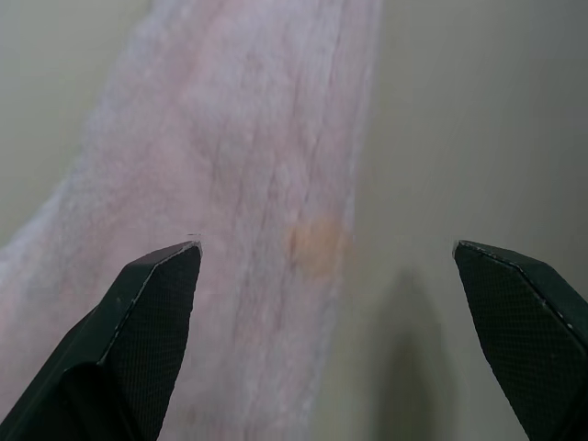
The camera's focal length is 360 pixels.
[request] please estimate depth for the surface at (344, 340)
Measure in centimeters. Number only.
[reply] 10.6
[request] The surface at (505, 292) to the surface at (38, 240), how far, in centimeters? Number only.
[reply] 15.4
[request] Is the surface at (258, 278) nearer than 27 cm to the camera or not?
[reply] Yep.
